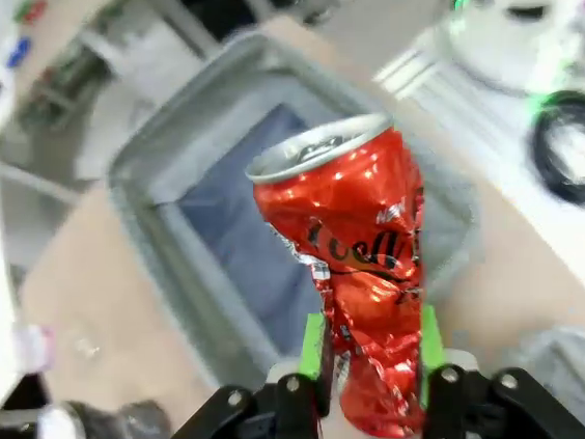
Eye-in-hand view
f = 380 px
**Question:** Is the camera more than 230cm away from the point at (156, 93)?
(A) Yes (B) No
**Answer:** B

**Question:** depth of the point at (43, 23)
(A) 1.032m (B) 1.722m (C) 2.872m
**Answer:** A

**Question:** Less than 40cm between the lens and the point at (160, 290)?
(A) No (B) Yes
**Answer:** B

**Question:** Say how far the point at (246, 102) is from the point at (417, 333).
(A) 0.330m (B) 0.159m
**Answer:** A

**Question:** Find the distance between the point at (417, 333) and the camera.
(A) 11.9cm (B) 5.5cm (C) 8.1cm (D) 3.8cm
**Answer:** A

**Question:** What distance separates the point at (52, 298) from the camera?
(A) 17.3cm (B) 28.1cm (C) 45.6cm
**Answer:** C

